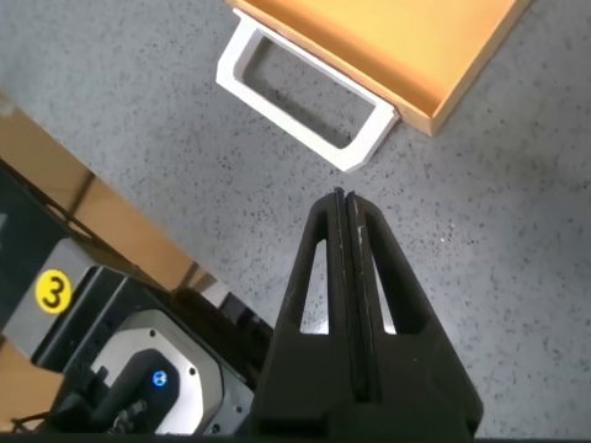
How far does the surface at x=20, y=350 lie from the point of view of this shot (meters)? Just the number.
0.465
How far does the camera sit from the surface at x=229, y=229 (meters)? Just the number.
0.364
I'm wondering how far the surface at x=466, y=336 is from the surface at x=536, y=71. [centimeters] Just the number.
20.1
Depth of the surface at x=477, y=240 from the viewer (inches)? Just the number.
11.6
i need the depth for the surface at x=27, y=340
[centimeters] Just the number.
46.2
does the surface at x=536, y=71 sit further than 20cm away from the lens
Yes.
